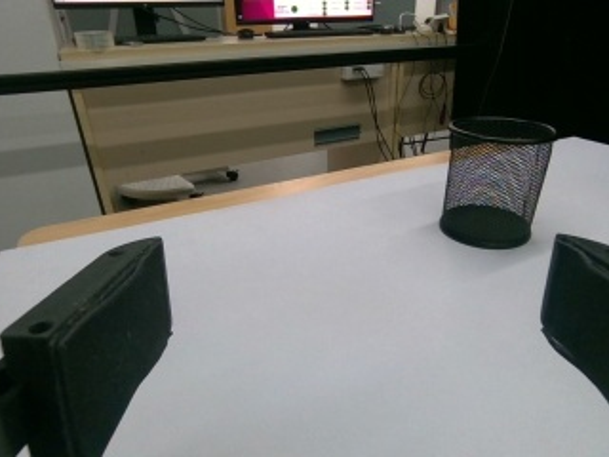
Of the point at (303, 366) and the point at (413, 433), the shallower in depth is the point at (413, 433).
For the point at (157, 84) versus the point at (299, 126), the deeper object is the point at (299, 126).
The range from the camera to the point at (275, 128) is 1.56 m.
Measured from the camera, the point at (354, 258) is 0.35 m away.
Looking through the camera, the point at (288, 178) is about 2.32 m away.
